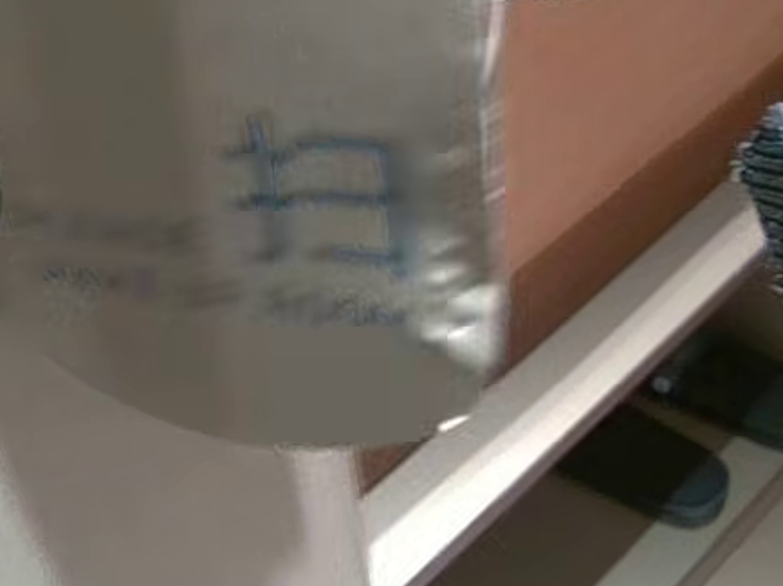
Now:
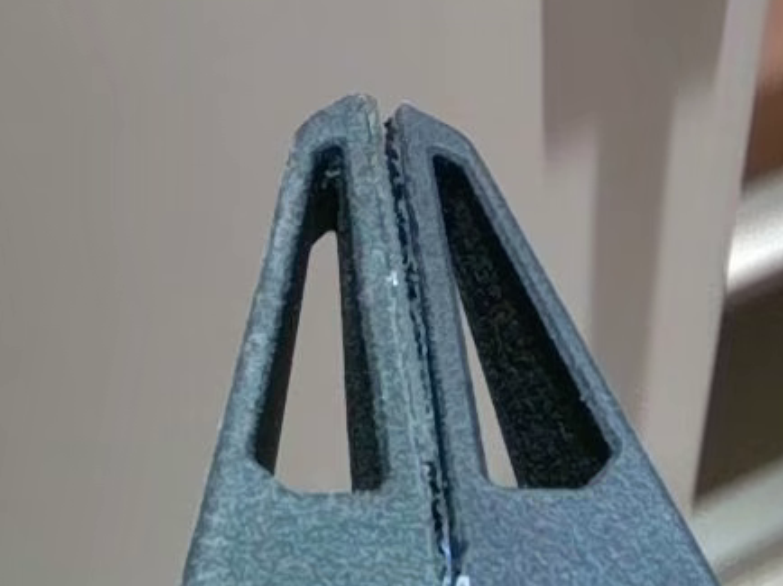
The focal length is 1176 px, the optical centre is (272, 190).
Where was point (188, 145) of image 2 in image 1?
out of view
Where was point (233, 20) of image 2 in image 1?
out of view
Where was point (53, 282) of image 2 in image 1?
out of view
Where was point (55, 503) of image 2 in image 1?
out of view
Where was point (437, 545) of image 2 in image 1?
on the gripper
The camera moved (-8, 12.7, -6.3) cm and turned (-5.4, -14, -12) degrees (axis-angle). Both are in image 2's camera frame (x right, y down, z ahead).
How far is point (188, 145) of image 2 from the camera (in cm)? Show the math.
Match in image 1: out of view, so can't triangulate
Depth ~ 34.4 cm
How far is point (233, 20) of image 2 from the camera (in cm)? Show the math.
Match in image 1: out of view, so can't triangulate
Depth ~ 32.8 cm
